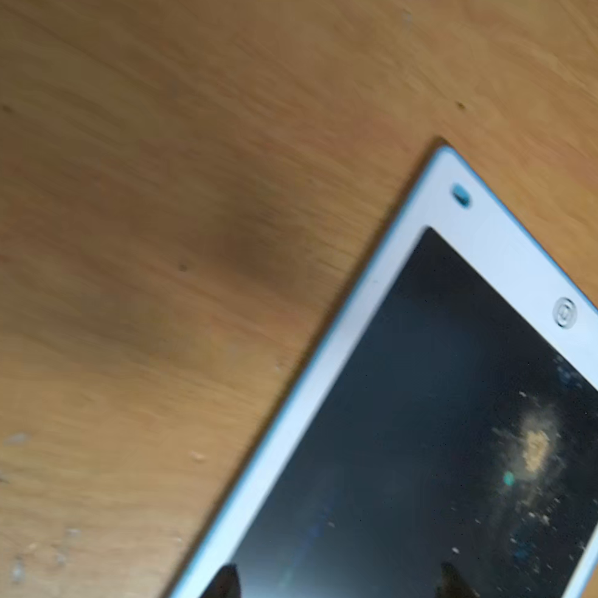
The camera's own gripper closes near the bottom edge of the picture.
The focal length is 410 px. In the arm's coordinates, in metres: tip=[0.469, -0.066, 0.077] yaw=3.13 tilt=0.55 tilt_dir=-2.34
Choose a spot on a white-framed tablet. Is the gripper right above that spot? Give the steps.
White-framed tablet: pixel (466, 330)
Where the gripper would land: (260, 481)
Error right in the image ≈ 0.093 m
Error up in the image ≈ 0.051 m
Image right, in the arm's axes = (cos(yaw), sin(yaw)) = (cos(3.13), sin(3.13)) = (-1.000, 0.012)
Image up, in the arm's axes = (-sin(yaw), cos(yaw)) = (-0.012, -1.000)
Move = error right · image right + error up · image up = 0.093 · (-1.000, 0.012) + 0.051 · (-0.012, -1.000) = (-0.094, -0.050) m
Target = tip + move = (0.469, -0.066) + (-0.094, -0.050) = (0.375, -0.116) m
Length of the move = √((-0.094)² + (-0.050)²) = 0.106 m
Lined up (within 0.02 m)? 0.106 ≥ 0.02, so no
